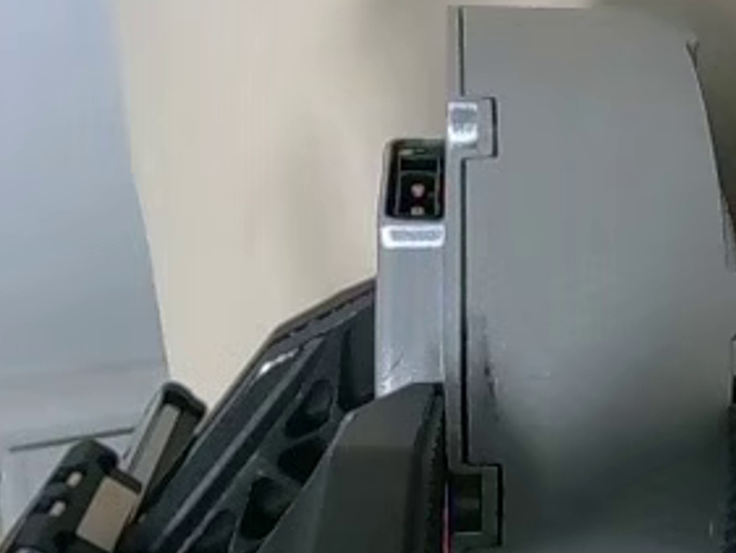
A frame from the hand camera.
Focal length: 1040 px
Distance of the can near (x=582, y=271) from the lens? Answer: around 9.1 cm
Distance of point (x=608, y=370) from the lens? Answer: around 8.8 cm
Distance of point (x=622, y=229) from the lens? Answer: around 9.2 cm
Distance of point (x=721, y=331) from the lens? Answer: around 8.8 cm
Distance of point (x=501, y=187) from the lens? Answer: around 9.5 cm
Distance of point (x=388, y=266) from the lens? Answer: around 10.3 cm
